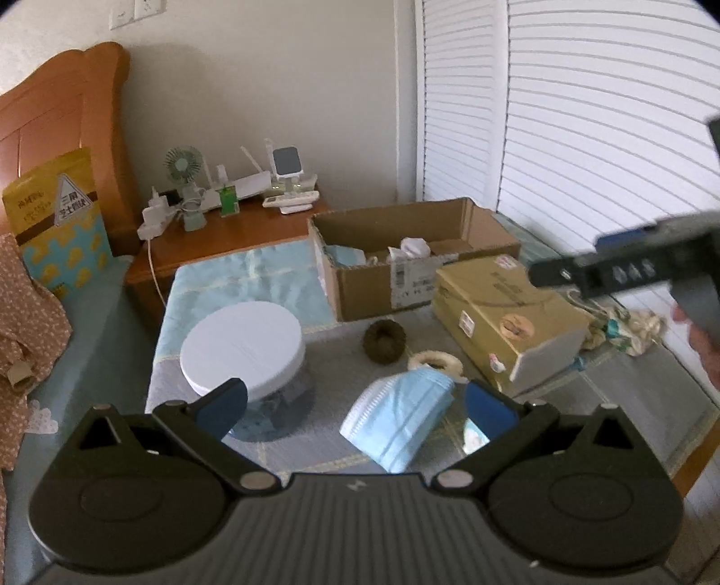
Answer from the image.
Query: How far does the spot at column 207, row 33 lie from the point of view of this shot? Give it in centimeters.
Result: 63.6
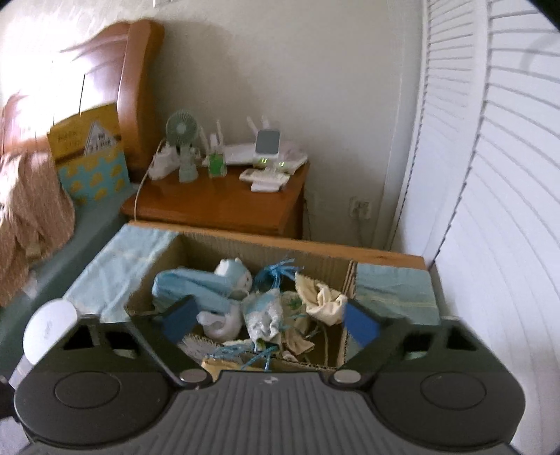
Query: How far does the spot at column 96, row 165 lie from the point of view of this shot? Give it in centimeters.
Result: 67.3
